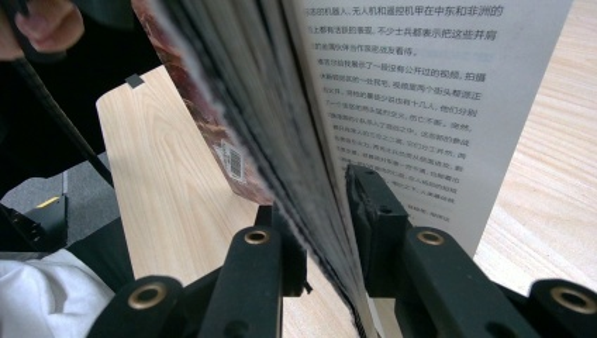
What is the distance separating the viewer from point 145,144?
0.353 m

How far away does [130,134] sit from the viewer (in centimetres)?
37.7

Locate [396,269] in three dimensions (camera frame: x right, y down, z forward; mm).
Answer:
(25, 25, 77)

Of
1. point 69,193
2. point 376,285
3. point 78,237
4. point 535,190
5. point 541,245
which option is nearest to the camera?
point 376,285

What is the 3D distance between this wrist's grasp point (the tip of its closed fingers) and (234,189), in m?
0.166

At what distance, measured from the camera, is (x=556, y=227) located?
0.613ft

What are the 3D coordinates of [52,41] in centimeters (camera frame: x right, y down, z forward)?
(-17.0, -8.8, 21.0)

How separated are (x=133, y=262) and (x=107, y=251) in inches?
4.41

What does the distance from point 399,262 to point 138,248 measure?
9.46 inches

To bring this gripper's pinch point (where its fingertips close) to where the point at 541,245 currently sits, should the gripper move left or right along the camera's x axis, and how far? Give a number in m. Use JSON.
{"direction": "right", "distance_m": 0.137}

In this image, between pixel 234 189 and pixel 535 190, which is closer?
pixel 535 190

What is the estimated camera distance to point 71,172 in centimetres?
139.3

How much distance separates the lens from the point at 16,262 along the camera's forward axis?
0.935 feet

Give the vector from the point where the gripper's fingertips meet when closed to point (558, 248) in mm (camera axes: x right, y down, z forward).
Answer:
(144, 40, 66)

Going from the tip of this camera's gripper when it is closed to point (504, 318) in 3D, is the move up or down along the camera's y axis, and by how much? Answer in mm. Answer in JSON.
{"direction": "down", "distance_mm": 17}

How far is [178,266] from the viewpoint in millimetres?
232

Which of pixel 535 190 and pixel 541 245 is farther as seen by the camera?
pixel 535 190

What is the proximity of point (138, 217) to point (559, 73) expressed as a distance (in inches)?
15.92

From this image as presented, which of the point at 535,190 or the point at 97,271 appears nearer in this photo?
the point at 535,190

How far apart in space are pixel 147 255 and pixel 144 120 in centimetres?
21.2

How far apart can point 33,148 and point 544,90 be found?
1.376 meters

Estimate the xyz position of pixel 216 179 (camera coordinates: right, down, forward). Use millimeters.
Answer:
(-77, 10, 286)

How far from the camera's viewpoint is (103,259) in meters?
0.321

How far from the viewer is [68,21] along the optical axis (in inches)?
8.17

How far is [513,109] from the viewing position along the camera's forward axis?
102 millimetres

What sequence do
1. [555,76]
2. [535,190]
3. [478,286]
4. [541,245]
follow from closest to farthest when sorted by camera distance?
[478,286] → [541,245] → [535,190] → [555,76]

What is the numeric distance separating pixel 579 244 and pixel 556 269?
23mm
